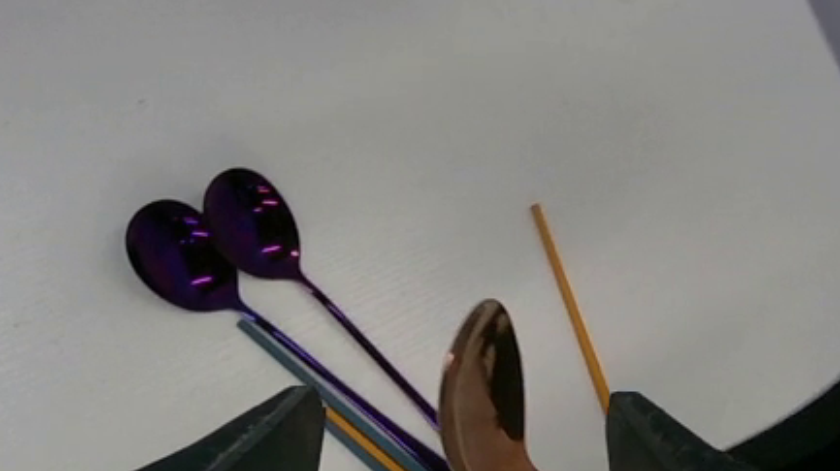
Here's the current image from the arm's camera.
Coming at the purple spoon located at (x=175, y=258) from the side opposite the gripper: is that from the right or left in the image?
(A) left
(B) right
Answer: A
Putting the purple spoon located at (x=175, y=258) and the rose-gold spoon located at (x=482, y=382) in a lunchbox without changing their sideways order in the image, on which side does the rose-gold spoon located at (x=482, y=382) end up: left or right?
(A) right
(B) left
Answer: A
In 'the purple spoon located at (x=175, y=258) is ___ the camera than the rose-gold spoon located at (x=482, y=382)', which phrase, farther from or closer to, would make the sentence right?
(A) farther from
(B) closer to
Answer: A
